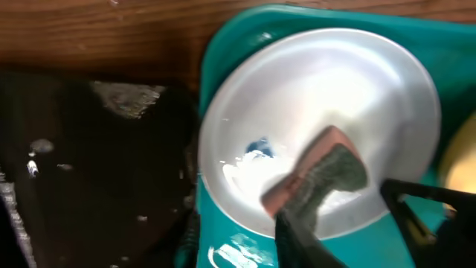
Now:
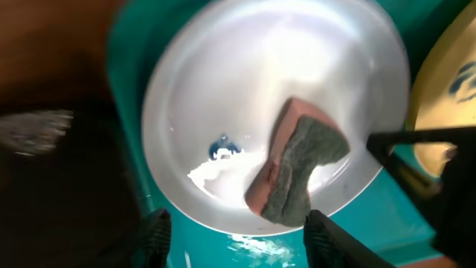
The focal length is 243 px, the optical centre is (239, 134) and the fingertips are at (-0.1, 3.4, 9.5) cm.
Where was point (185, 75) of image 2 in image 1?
[253, 80]
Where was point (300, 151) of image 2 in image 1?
[326, 172]
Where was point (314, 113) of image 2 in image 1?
[347, 144]
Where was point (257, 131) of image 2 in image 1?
[293, 145]
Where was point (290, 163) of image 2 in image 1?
[314, 179]
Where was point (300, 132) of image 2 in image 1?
[332, 156]
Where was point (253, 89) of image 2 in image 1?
[300, 109]
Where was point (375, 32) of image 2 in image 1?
[415, 85]
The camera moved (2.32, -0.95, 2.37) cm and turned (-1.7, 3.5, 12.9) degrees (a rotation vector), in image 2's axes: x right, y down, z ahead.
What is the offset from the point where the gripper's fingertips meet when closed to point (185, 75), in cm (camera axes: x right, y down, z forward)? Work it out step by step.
Match in image 1: (253, 80)
Lens distortion: small
Without the rotation = (253, 80) rotated by (1.7, -3.5, -12.9) degrees = (225, 72)
Disparity in x = 225 - 185 = 40 px
Pixels from centre = 225 - 239 = -14 px
Depth = (focal length · move right - pixels from centre · move ahead) / disparity = (243 · 2.32 - (-14) · 2.37) / 40 = (563.76 - (-33.18)) / 40 = 596.94 / 40 = 14.9 cm
Right of the camera = (x - centre x) · depth / focal length = (185 - 239) · 14.9 / 243 = -3.3 cm
Down from the camera = (y - centre y) · depth / focal length = (75 - 134) · 14.9 / 243 = -3.6 cm
From the fingertips = (right, down, depth) - fingertips = (-3.3, -3.6, 14.9) - (-0.1, 3.4, 9.5) = (-3.2, -7.0, 5.4) cm
Between the fingers? no
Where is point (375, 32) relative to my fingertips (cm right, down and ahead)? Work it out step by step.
Match in image 1: (415, 85)
Lens distortion: too large to triangulate
Depth ≈ 15.8 cm
Right of the camera ≈ 9.0 cm
Down from the camera ≈ -6.8 cm
From the fingertips = (right, down, depth) - fingertips = (9.0, -6.8, 15.8) - (-0.1, 3.4, 9.5) = (9.1, -10.2, 6.3) cm
Between the fingers? no
